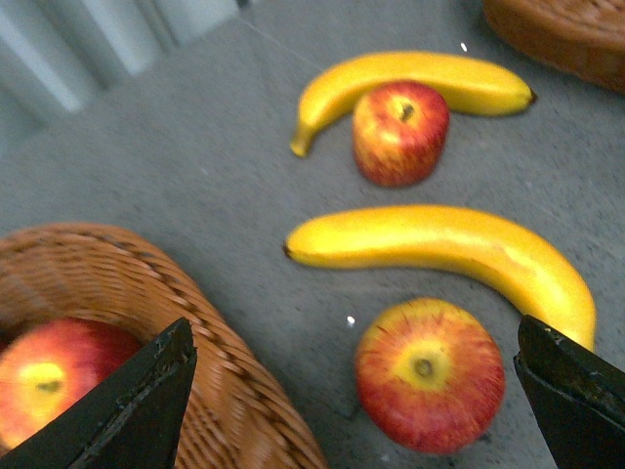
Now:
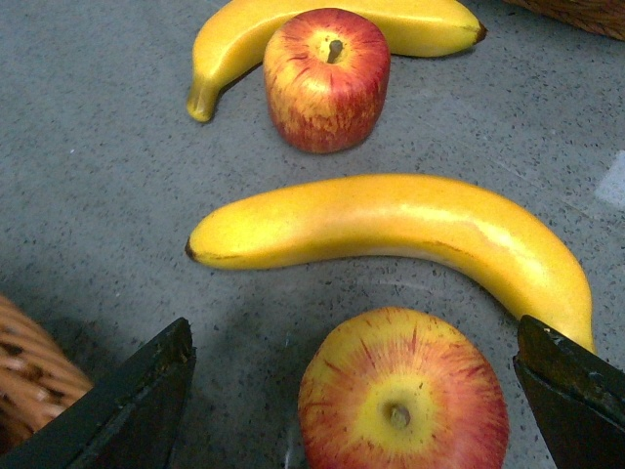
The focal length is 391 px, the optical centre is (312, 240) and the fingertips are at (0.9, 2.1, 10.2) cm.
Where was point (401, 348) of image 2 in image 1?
[430, 322]
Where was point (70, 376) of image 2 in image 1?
[213, 313]
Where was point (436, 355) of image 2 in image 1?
[454, 329]
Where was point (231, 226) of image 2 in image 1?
[317, 233]
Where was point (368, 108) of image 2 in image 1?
[429, 156]
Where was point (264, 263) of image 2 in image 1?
[338, 263]
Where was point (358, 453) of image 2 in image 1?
[393, 385]
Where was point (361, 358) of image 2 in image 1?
[402, 325]
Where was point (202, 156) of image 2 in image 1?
[298, 183]
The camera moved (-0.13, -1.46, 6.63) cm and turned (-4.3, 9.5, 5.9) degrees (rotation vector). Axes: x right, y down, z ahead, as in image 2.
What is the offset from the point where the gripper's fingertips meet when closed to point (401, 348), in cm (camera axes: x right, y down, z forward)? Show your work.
In image 1: (430, 322)
Lens distortion: small
With the camera's turn undone = (430, 322) rotated by (4.3, -9.5, -5.9) degrees = (367, 281)
Parallax in y = 281 - 348 = -67 px
Pixels from centre = 281 - 240 = 41 px
Depth = (focal length * move down - pixels from centre * move ahead) / parallax = (391 * (-1.46) - 41 * 6.63) / (-67) = (-570.86 - 271.83) / (-67) = -842.69 / (-67) = 12.6 cm
Right of the camera = (x - centre x) * depth / focal length = (401 - 312) * 12.6 / 391 = 2.9 cm
Down from the camera = (y - centre y) * depth / focal length = (348 - 240) * 12.6 / 391 = 3.5 cm
Offset = (right, down, depth) - fingertips = (2.9, 3.5, 12.6) - (0.9, 2.1, 10.2) = (2.0, 1.4, 2.4) cm
Between the fingers? no
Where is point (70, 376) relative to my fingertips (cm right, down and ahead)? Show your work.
In image 1: (213, 313)
Lens distortion: small
With the camera's turn undone = (213, 313) rotated by (4.3, -9.5, -5.9) degrees = (149, 300)
Parallax in x = 149 - 70 = 79 px
Pixels from centre = 149 - 312 = -163 px
Depth = (focal length * move right - pixels from centre * move ahead) / parallax = (391 * (-0.13) - (-163) * 6.63) / 79 = (-50.83 - (-1080.69)) / 79 = 1029.86 / 79 = 13.0 cm
Right of the camera = (x - centre x) * depth / focal length = (70 - 312) * 13.0 / 391 = -8.0 cm
Down from the camera = (y - centre y) * depth / focal length = (376 - 240) * 13.0 / 391 = 4.5 cm
Offset = (right, down, depth) - fingertips = (-8.0, 4.5, 13.0) - (0.9, 2.1, 10.2) = (-8.9, 2.4, 2.8) cm
Between the fingers? no
